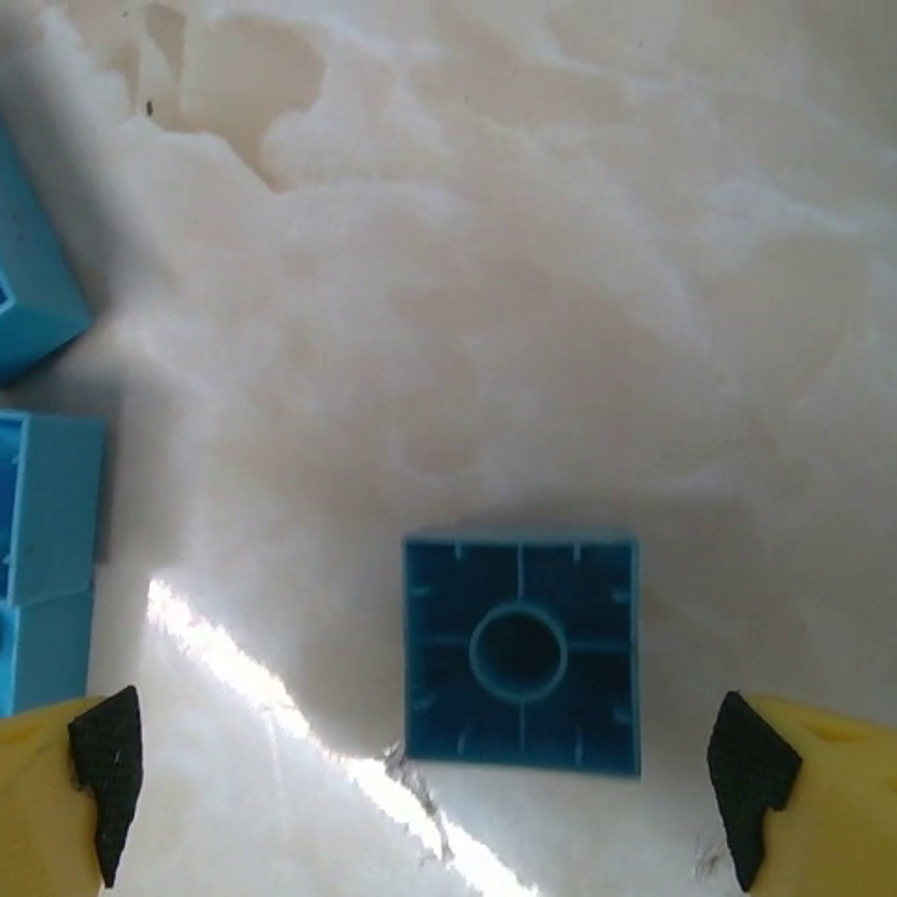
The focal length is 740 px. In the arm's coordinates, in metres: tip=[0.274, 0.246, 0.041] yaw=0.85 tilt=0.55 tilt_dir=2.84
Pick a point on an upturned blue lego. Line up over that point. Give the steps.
Upturned blue lego: pixel (522, 649)
Spot straight below the gripper: (440, 711)
Error right in the image ~ 0.010 m
Error up in the image ~ 0.008 m
Image right, in the arm's axes = (cos(yaw), sin(yaw)) = (cos(0.85), sin(0.85)) = (0.660, 0.751)
Image up, in the arm's axes = (-sin(yaw), cos(yaw)) = (-0.751, 0.660)
Move = error right * image right + error up * image up = 0.010 * (0.660, 0.751) + 0.008 * (-0.751, 0.660) = (0.001, 0.013) m
Goal = tip + move = (0.274, 0.246) + (0.001, 0.013) = (0.275, 0.259) m
Length of the move = sqrt(0.001**2 + 0.013**2) = 0.013 m
Lined up to begin with (within 0.02 m)? 0.013 < 0.02, so yes
